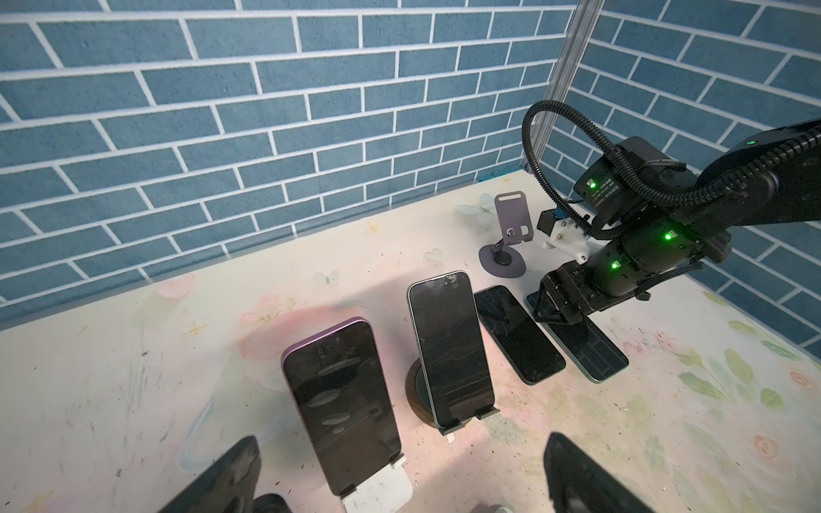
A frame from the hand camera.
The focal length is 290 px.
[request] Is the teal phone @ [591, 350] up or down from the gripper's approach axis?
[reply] Down
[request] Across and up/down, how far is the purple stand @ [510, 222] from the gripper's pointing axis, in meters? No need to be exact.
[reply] Right 0.18 m and down 0.05 m
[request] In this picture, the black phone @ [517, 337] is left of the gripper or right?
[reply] Right
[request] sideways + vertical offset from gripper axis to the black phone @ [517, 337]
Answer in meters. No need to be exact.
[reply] Right 0.17 m and down 0.17 m
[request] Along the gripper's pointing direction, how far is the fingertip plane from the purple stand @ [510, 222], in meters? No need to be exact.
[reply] 0.39 m
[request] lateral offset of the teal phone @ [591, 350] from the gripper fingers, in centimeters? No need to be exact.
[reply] Right 27 cm
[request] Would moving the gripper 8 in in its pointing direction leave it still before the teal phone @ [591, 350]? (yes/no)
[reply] Yes
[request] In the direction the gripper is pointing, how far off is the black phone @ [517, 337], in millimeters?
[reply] 267 mm
